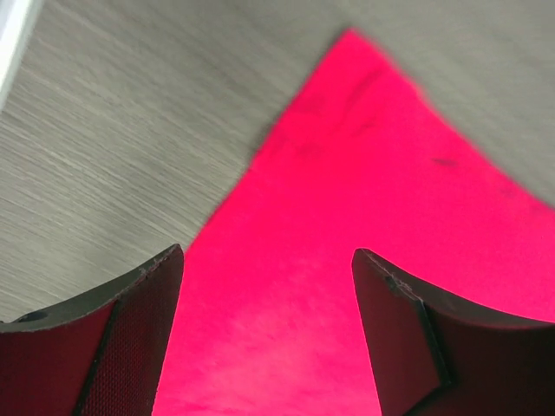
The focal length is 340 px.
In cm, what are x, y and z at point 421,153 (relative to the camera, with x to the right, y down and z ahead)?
(10.7, -4.2, 25.5)

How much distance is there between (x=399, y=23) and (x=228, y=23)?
0.112 metres

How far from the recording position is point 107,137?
0.782 ft

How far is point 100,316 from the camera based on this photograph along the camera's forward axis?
0.247ft

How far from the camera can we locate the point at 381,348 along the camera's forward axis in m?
0.111

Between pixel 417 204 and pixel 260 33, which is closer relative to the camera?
pixel 260 33

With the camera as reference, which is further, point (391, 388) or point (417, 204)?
point (417, 204)

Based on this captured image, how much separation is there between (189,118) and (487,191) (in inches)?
9.33

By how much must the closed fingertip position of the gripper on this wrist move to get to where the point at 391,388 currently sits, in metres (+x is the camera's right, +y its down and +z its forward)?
(0.038, 0.036, -0.047)

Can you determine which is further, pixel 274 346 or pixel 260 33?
pixel 274 346

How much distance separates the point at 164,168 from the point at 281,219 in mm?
96

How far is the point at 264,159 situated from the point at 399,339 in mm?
178

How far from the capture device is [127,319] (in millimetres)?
89

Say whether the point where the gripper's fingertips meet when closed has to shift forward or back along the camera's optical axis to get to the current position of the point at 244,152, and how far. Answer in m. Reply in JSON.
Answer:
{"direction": "forward", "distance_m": 0.100}

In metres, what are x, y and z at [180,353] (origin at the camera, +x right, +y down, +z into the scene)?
(-0.091, 0.133, 0.315)

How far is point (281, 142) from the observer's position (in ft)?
0.811

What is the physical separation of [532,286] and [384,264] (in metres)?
0.282

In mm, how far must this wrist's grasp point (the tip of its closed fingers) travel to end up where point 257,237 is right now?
126

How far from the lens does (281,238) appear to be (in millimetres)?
276

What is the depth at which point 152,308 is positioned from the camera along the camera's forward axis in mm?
107

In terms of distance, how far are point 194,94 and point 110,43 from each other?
6.0 cm

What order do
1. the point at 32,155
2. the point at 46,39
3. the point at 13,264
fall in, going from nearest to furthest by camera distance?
the point at 46,39, the point at 32,155, the point at 13,264

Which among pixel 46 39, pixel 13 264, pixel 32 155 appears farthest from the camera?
pixel 13 264

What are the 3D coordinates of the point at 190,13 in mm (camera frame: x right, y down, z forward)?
(-55, -124, 212)

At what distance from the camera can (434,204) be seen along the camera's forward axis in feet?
0.890

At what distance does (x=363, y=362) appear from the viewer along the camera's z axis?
33.2cm

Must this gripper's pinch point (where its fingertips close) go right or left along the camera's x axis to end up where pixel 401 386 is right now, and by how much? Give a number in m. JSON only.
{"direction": "right", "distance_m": 0.038}
